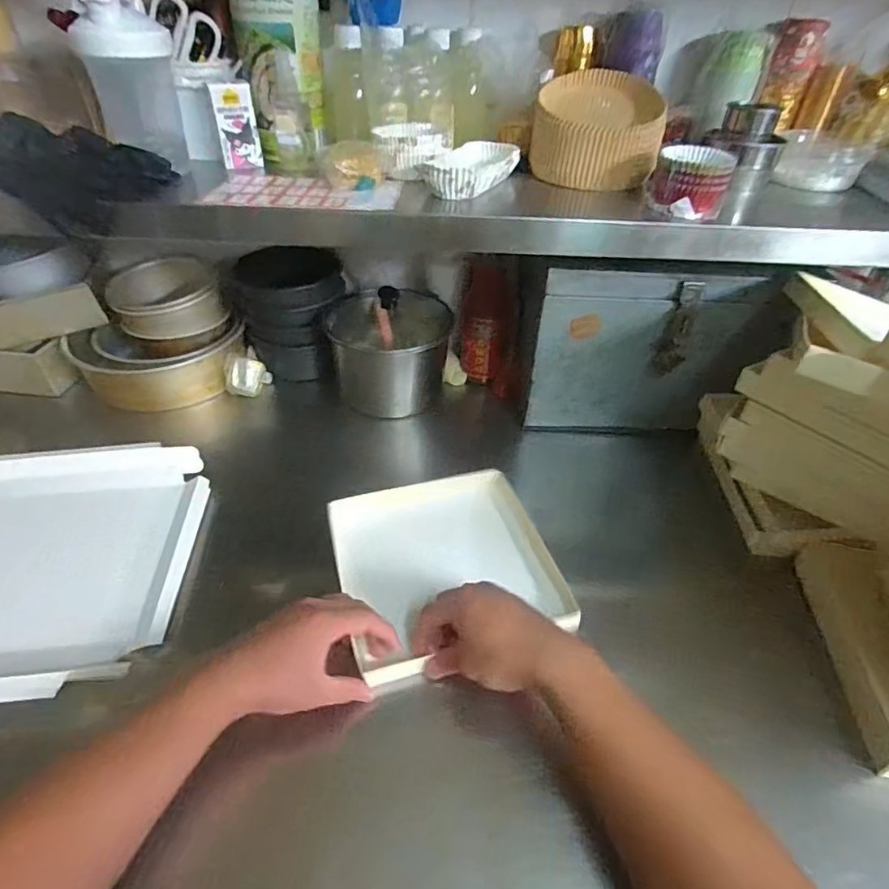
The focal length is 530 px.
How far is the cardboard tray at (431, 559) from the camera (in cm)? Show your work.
Edge pixels: (351, 650), (566, 580)
Actual span ≈ 24.7 cm
Span in the image = √((566 - 351)² + (650 - 580)²) = 226 px
Distance from the camera = focal length × actual span / span in the image = 530 × 24.7 / 226 = 57.9 cm
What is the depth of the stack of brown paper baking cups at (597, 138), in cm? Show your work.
Edge pixels: (531, 129), (665, 129)
Actual span ≈ 16.0 cm
Span in the image = 665 - 531 = 134 px
Distance from the camera = focal length × actual span / span in the image = 530 × 16.0 / 134 = 63.3 cm
